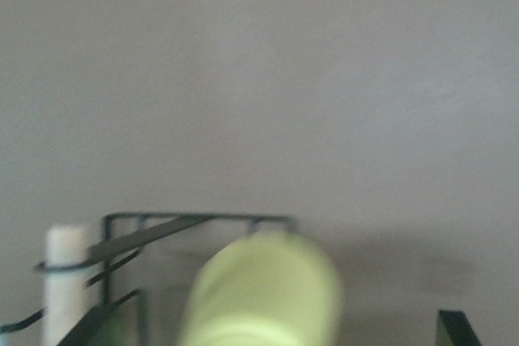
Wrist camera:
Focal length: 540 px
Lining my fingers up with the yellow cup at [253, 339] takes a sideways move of 1.2 centimetres left.
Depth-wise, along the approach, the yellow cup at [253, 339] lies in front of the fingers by 2.1 centimetres.
